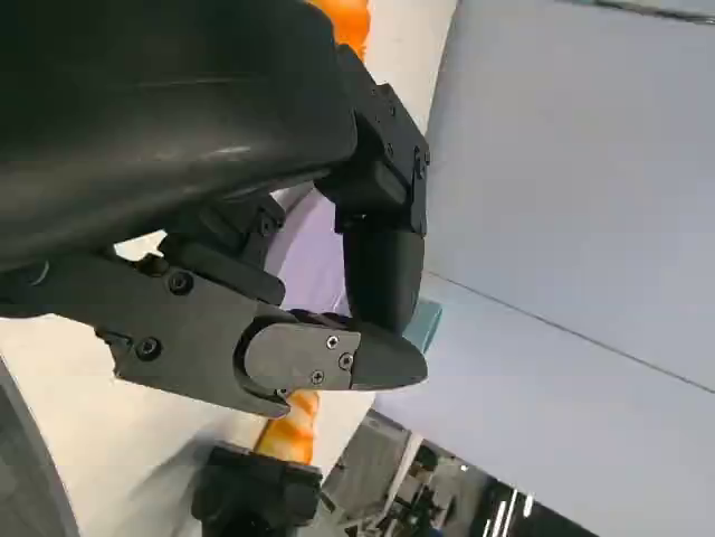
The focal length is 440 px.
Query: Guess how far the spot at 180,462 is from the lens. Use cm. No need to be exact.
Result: 33 centimetres
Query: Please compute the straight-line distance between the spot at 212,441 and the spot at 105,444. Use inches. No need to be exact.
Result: 5 inches
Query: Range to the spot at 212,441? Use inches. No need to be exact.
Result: 14 inches
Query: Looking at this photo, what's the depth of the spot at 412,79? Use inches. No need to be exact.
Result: 20 inches
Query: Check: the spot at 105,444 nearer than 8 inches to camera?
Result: no
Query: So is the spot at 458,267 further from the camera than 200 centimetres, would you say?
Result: no
